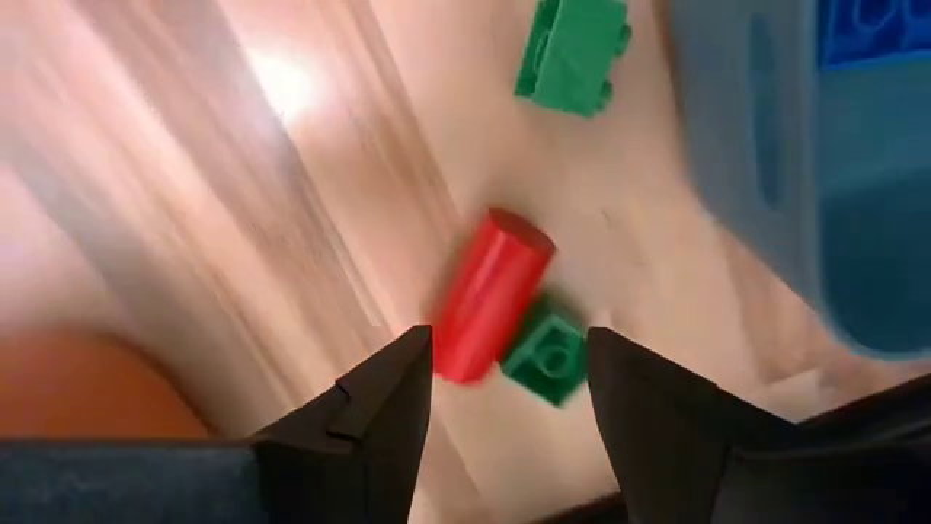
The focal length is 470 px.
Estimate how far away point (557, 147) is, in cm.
17.0
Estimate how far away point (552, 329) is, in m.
0.180
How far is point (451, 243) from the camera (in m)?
0.180
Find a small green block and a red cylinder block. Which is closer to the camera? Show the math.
Small green block: pixel (544, 364), depth ≈ 18.4 cm
Red cylinder block: pixel (499, 275), depth ≈ 15.9 cm
Comparison: 15.9 < 18.4
Closer: red cylinder block
